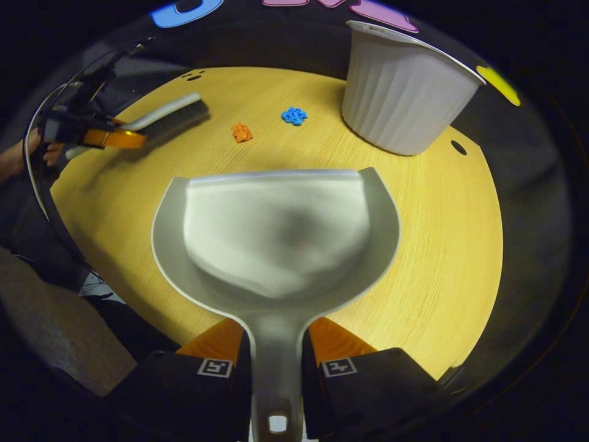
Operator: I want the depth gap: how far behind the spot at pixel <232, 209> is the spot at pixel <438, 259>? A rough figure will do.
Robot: Approximately 2 inches.
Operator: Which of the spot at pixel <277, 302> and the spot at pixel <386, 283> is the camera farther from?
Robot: That's the spot at pixel <386, 283>.
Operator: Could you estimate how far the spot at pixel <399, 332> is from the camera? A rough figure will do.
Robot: About 7 inches from the camera.
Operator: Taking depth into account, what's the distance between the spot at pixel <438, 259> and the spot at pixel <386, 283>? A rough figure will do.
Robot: Just about 4 inches.
